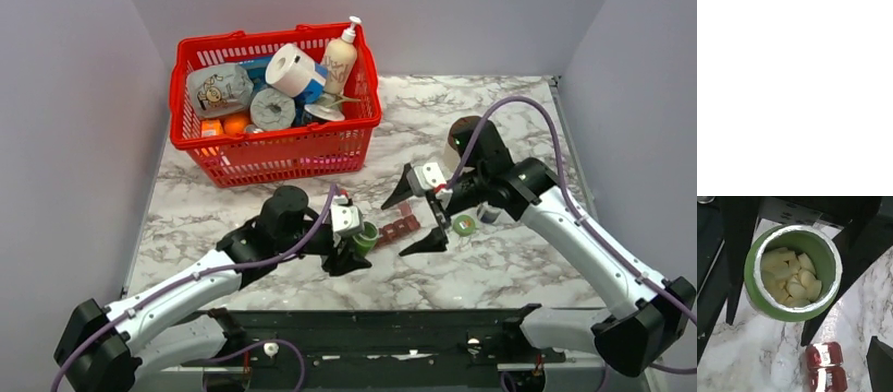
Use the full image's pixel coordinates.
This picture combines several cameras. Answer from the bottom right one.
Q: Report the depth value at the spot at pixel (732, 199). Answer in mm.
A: Somewhere near 173 mm.
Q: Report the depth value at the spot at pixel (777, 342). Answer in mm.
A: Somewhere near 414 mm.
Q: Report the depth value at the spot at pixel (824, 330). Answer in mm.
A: Somewhere near 428 mm.
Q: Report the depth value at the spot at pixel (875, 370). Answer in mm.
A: Somewhere near 138 mm.
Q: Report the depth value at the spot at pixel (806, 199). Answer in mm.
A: Somewhere near 195 mm.
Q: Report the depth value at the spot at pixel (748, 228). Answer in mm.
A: Somewhere near 189 mm.
